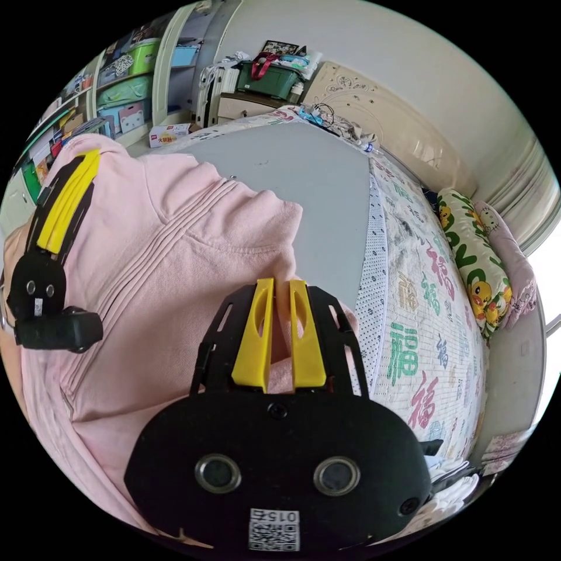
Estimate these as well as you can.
Measured from the camera, the closer of the grey board at <304, 187> and the pink long sleeve at <175, 245> is the pink long sleeve.
In camera coordinates, point <165, 335> has a depth of six inches.
By my estimate, point <200, 153> is thirteen inches from the camera.
